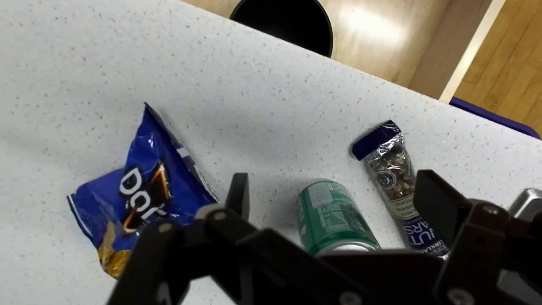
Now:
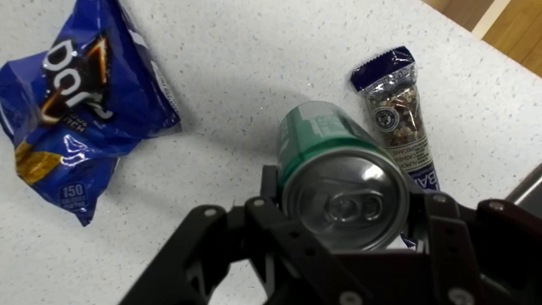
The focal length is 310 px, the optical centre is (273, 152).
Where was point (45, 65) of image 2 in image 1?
[121, 190]
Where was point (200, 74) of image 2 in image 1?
[230, 163]
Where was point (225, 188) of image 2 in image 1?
hidden
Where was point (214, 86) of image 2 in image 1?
[242, 171]
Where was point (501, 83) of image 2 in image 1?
[475, 135]
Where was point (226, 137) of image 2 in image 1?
[256, 208]
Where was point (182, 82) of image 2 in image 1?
[216, 171]
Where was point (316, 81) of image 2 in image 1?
[324, 155]
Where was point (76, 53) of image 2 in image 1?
[144, 178]
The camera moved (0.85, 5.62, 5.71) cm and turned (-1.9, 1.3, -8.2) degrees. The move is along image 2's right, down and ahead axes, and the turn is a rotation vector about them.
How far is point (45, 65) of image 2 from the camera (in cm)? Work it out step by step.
Same point in image 1: (121, 190)
Lens distortion: small
Corrected for the turn = (121, 190) rotated by (1.9, -1.3, 8.2) degrees = (109, 157)
Disparity in y = 157 − 65 = 92 px
Pixels from centre = 157 − 152 = 5 px
Depth = (focal length × move down − pixels from centre × move ahead) ÷ disparity = (310 × 5.62 − 5 × 5.71) ÷ 92 = (1742.2 − 28.55) ÷ 92 = 1713.65 ÷ 92 = 18.6 cm
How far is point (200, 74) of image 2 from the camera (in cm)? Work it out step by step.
Same point in image 1: (230, 163)
Lens distortion: small
Corrected for the turn = (230, 163) rotated by (1.9, -1.3, 8.2) degrees = (222, 146)
Disparity in y = 146 − 74 = 72 px
Pixels from centre = 146 − 152 = -6 px
Depth = (focal length × move down − pixels from centre × move ahead) ÷ disparity = (310 × 5.62 − (-6) × 5.71) ÷ 72 = (1742.2 − (-34.26)) ÷ 72 = 1776.46 ÷ 72 = 24.7 cm
